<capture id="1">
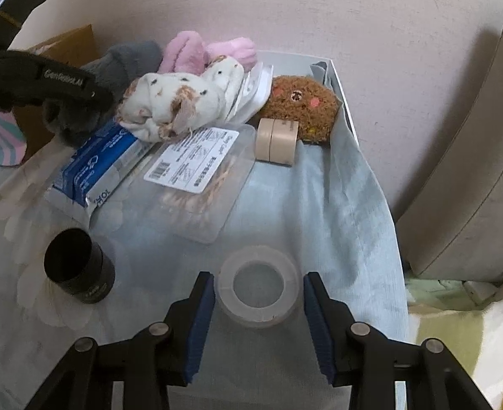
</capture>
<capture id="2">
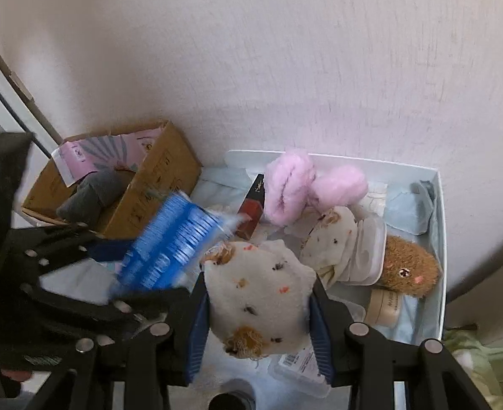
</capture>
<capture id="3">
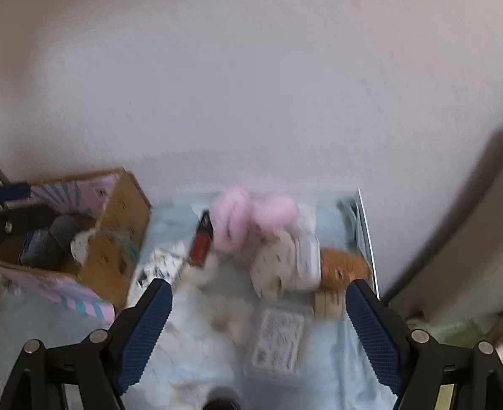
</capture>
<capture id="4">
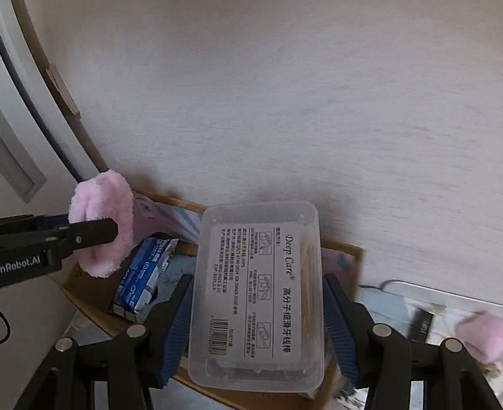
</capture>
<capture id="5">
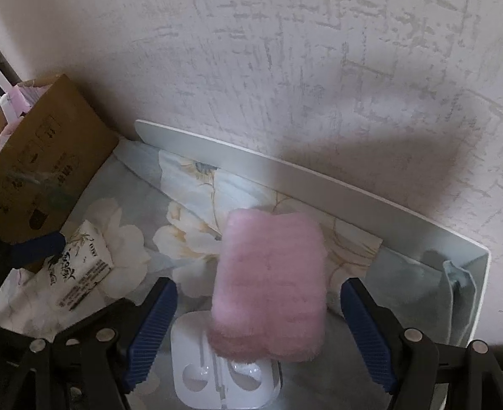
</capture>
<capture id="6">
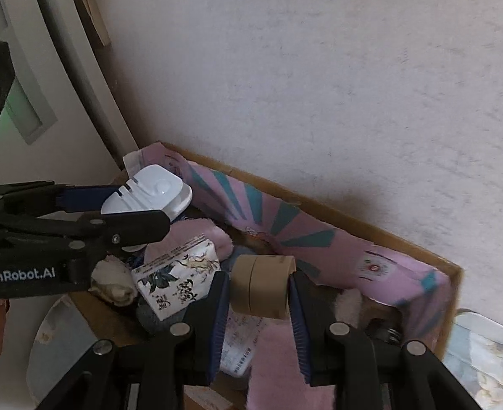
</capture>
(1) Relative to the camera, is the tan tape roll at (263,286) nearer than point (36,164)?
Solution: yes
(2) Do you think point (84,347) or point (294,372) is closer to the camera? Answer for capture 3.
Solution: That would be point (84,347).
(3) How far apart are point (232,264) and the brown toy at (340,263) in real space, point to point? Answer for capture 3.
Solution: roughly 13.1 centimeters
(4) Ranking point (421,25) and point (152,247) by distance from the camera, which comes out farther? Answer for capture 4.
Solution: Farther: point (152,247)
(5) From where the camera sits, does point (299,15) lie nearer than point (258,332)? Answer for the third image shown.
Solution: yes
